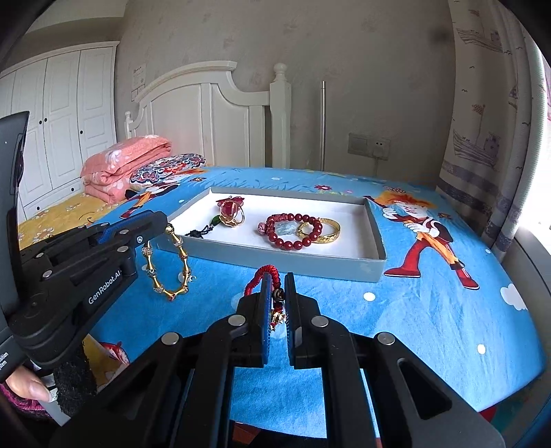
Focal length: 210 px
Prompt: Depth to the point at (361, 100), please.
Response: Approximately 710 millimetres.

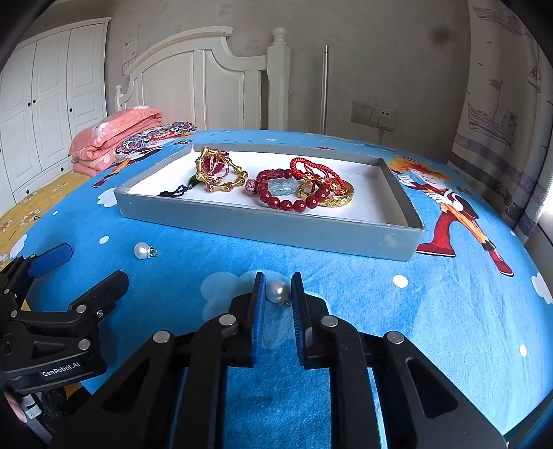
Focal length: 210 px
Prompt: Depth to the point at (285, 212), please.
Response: Approximately 148 millimetres.

